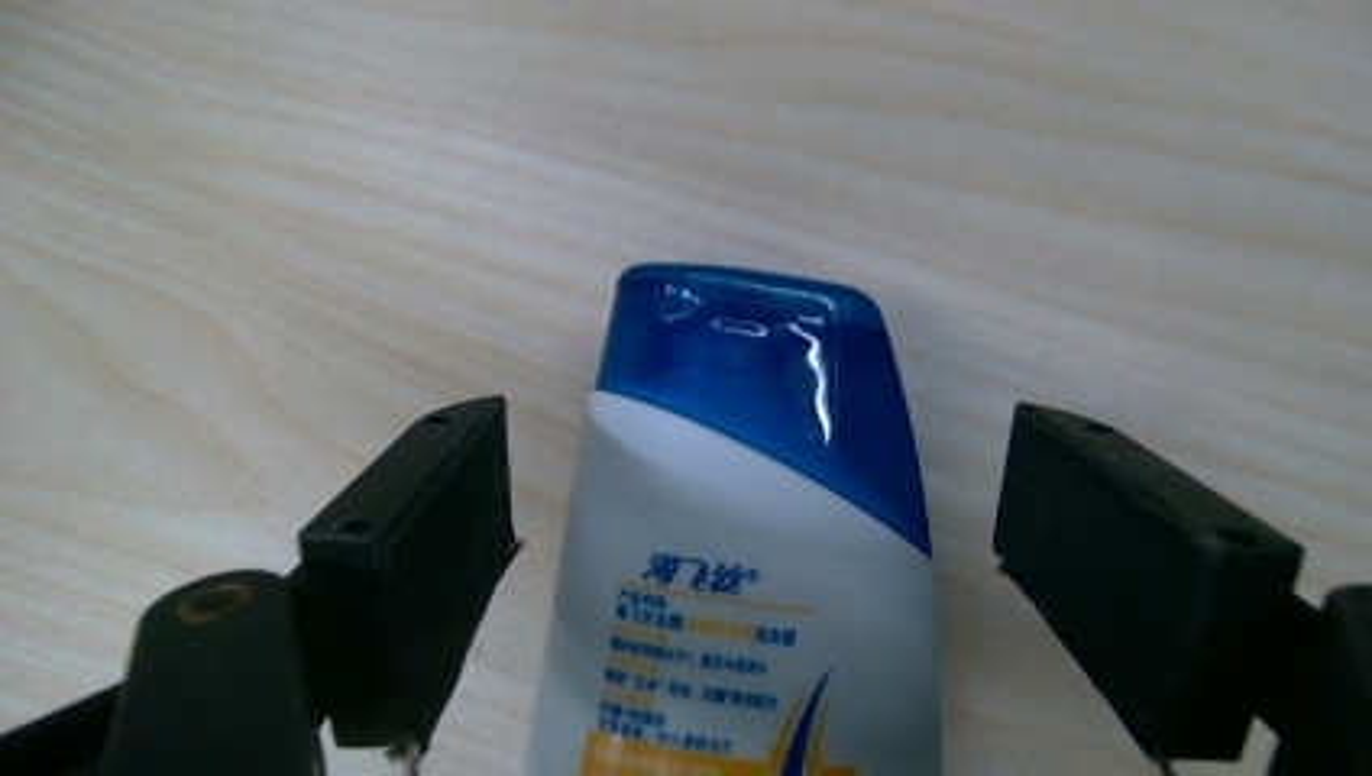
Query: in camera coordinates (x right, y down, z forward), what is the position of the bottle? use inches.
Result: (0.3, 1.4, 3.5)
